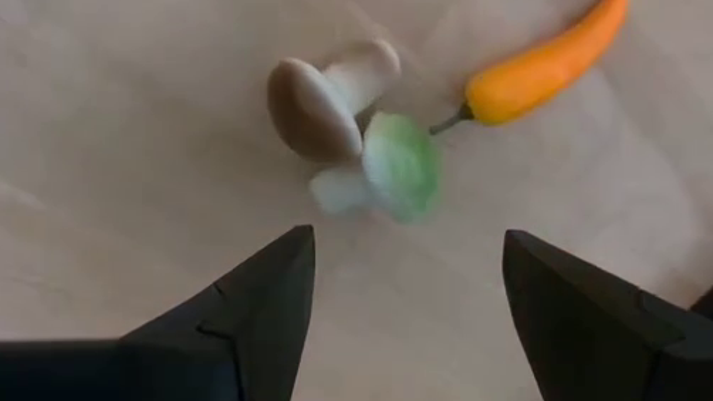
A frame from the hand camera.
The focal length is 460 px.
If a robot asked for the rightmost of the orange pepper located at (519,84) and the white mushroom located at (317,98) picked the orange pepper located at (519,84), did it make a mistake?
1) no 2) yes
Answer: 1)
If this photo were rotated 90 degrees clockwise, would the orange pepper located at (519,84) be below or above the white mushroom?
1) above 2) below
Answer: 2)
